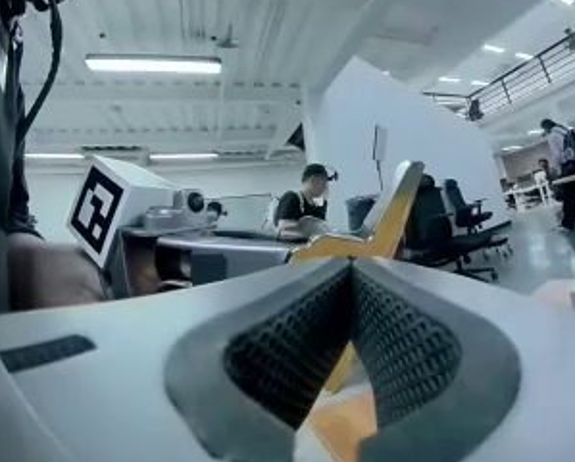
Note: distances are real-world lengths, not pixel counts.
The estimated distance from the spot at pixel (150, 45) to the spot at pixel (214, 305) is 3.1 m.
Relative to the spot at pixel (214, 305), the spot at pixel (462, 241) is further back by 2.3 m.
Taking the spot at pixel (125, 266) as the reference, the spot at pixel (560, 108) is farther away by 2.9 m.
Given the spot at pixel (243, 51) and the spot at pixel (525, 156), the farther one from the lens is the spot at pixel (525, 156).
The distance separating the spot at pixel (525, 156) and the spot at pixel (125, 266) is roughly 5.2 m.
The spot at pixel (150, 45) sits 2.3 m from the camera.
